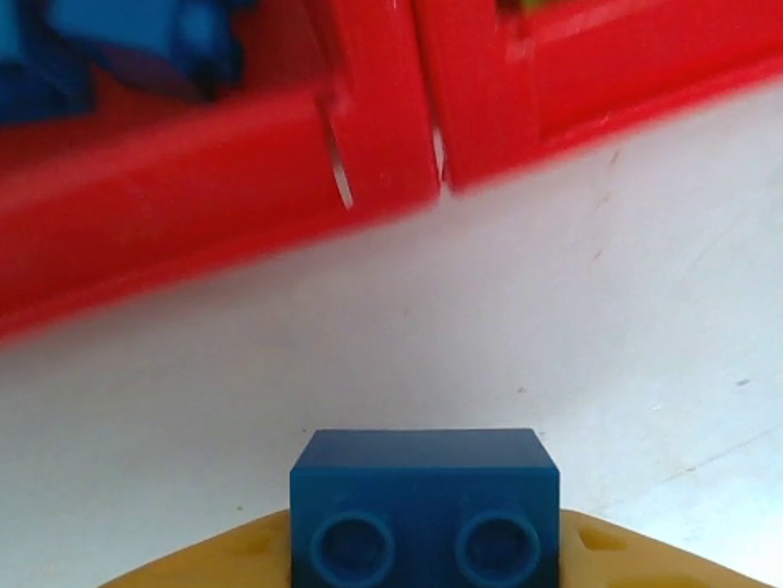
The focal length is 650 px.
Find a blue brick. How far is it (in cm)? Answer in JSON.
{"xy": [424, 530], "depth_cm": 7.4}
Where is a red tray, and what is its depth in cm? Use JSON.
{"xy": [30, 224], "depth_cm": 9.6}
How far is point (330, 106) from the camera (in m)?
0.095
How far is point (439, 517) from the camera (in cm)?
7.4
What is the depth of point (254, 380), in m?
0.140
